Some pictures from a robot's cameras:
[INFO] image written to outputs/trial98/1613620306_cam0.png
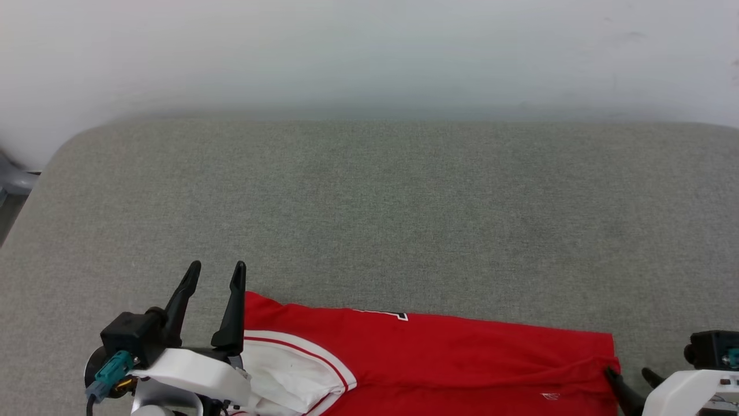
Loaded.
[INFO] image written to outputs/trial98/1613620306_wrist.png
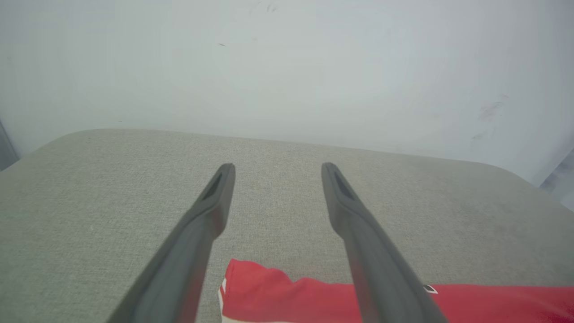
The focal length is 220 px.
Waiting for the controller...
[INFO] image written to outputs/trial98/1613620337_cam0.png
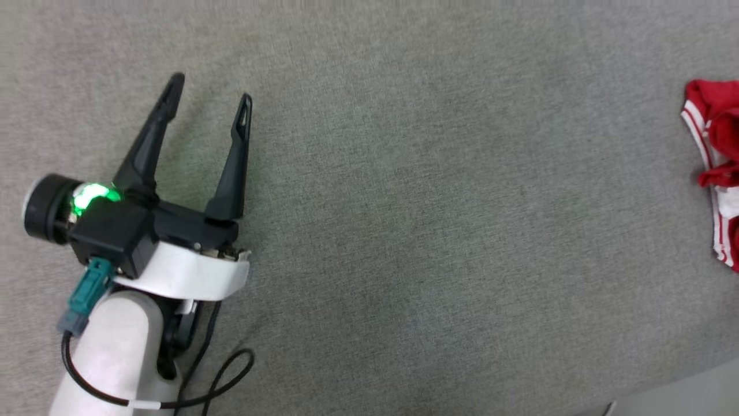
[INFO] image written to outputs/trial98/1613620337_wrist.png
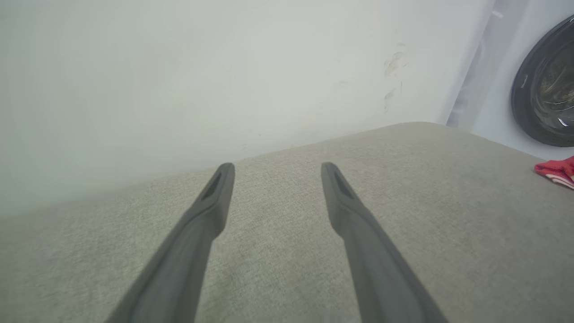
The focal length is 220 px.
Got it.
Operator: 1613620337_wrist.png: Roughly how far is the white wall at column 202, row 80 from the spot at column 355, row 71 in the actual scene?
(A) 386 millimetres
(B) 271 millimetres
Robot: A
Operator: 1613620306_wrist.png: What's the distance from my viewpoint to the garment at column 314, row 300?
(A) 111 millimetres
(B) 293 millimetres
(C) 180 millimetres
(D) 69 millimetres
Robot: C
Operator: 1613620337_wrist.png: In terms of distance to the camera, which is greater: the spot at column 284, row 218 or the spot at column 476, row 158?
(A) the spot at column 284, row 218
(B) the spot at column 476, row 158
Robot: B
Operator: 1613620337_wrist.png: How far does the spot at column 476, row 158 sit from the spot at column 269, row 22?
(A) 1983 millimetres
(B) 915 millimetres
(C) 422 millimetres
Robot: C
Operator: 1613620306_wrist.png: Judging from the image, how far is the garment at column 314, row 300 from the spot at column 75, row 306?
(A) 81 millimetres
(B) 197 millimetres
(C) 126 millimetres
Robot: B
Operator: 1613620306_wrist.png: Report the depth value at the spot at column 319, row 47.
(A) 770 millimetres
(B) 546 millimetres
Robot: B
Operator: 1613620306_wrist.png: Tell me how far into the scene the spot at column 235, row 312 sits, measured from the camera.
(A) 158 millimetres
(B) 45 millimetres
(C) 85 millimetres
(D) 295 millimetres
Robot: A
